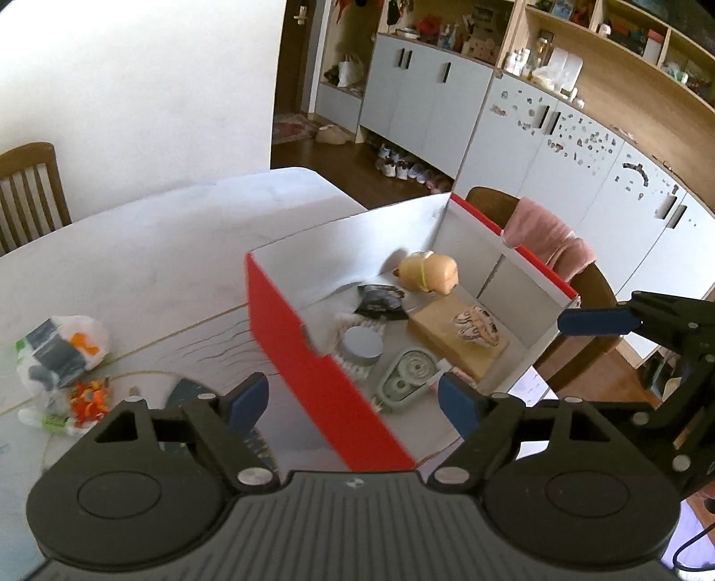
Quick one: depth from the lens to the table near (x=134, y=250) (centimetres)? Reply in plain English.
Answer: It's about 38.3 centimeters away.
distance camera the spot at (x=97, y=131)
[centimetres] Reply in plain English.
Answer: Roughly 73.0 centimeters from the viewpoint.
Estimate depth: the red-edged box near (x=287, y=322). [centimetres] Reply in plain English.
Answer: Depth: 24.8 centimeters.
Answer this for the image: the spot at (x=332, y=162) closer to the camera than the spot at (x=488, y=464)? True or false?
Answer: False
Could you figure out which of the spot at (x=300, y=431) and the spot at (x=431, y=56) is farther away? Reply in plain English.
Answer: The more distant is the spot at (x=431, y=56).
